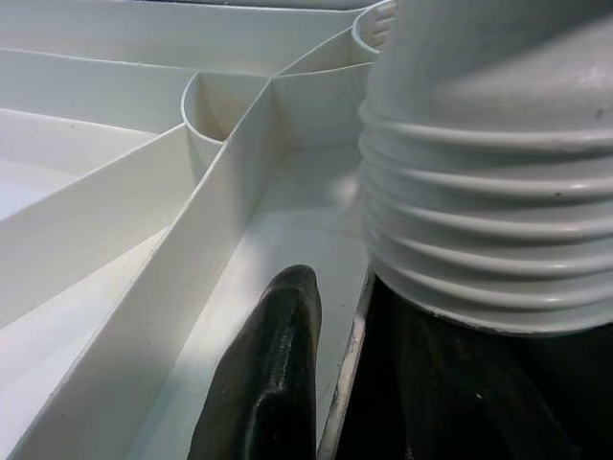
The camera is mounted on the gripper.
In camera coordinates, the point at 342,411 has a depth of 75 millimetres.
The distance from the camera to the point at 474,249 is 57 millimetres.
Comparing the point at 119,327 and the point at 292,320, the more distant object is the point at 119,327.
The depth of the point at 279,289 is 79 millimetres.
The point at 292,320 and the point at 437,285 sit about 26 millimetres from each other.
